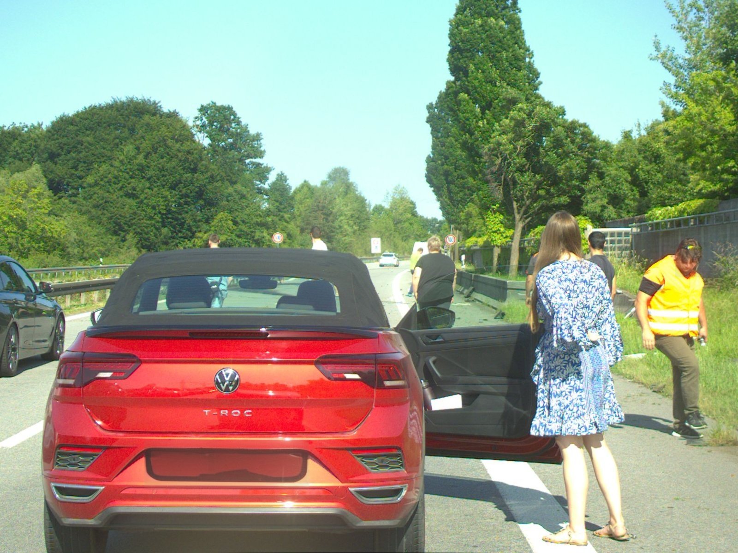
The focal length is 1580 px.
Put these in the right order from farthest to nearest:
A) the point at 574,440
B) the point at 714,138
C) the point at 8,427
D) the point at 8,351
1. the point at 714,138
2. the point at 8,351
3. the point at 8,427
4. the point at 574,440

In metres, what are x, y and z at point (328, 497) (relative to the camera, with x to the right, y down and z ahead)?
(-0.18, 0.94, 6.77)

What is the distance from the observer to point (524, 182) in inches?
2145

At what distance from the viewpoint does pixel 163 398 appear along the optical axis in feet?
22.4

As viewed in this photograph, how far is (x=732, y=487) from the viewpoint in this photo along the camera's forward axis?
34.3ft

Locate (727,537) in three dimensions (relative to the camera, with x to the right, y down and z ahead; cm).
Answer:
(193, 140, 856)

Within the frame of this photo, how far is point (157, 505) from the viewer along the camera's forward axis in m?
6.75

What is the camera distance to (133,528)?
6.92 m

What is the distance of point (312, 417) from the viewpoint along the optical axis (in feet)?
22.3

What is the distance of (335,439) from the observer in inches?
270

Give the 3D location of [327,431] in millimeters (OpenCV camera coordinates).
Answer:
(-182, 669, 6883)

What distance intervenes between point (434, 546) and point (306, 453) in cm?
95

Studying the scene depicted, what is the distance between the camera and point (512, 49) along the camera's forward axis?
63640 millimetres

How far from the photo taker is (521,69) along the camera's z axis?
63795 millimetres

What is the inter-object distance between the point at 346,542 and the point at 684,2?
3834cm

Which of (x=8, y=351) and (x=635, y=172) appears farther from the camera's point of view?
(x=635, y=172)

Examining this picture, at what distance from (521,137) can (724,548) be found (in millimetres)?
45494

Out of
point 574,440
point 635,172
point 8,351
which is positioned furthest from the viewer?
point 635,172

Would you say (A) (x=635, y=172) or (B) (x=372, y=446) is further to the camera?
(A) (x=635, y=172)

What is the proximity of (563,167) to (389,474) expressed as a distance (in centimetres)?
4705

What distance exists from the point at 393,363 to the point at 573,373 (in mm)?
1366

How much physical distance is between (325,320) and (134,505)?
3.93ft

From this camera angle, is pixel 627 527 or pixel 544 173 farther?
pixel 544 173
